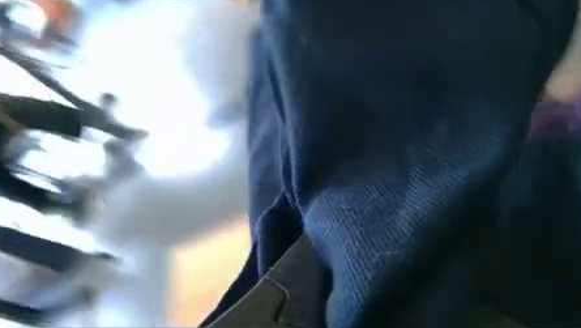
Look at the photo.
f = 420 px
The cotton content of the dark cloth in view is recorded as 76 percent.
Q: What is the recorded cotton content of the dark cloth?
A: 76 percent
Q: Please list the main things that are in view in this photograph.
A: A dark blue fabric, a dark gripper-like part, and a blurred bright background with several dark bar-like shapes are in view.
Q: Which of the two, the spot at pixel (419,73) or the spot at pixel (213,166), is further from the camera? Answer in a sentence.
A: Ranking the spot at pixel (419,73) and the spot at pixel (213,166) by depth, the farther comes out as the spot at pixel (213,166).
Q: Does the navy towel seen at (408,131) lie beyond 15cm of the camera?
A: nope
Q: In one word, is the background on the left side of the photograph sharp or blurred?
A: Blurred
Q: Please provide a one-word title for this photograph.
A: Fabric
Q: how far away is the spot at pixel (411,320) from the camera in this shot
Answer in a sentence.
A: Measured from the camera, the spot at pixel (411,320) is 6.2cm away.
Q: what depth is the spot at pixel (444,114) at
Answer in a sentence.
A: In camera coordinates, the spot at pixel (444,114) has a depth of 8.4cm.
